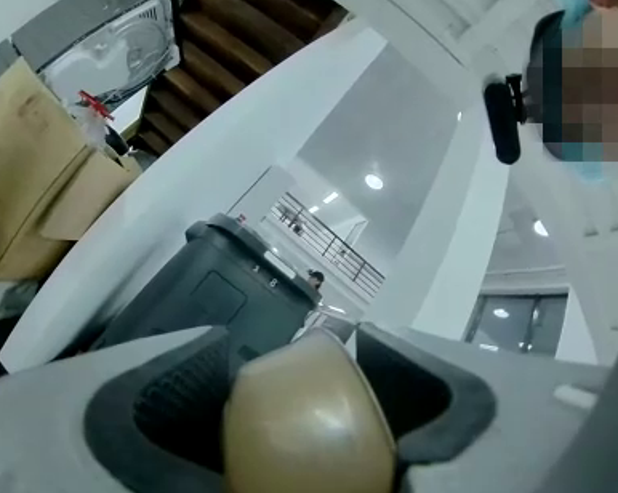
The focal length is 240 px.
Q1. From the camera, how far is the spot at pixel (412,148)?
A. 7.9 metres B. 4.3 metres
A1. B

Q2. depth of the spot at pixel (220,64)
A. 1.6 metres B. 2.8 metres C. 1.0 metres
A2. A

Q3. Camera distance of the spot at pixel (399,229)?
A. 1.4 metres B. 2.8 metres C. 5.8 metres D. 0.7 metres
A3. C

